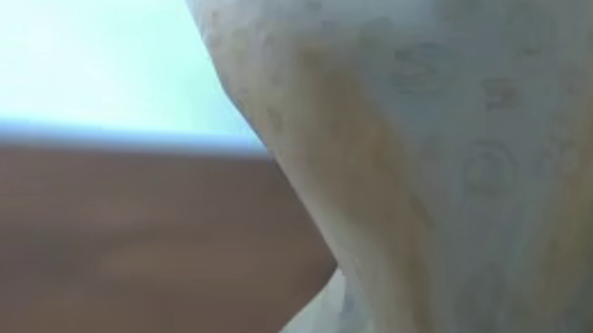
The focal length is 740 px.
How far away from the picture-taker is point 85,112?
0.599 meters

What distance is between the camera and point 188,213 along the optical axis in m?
0.580

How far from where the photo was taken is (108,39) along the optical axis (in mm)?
537

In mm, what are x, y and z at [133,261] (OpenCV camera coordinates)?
(-110, 66, 562)

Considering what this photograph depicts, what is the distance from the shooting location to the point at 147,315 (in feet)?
1.767

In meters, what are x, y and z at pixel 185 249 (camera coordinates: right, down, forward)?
(-0.075, 0.059, 0.563)

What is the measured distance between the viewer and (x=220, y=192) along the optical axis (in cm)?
58.6

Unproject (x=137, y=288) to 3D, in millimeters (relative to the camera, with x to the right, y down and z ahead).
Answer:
(-104, 83, 551)

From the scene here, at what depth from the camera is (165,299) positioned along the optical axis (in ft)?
1.783

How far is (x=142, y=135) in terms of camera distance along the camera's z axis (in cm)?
61.5

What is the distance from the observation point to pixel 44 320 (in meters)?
0.546

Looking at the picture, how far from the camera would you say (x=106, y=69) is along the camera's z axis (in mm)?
557
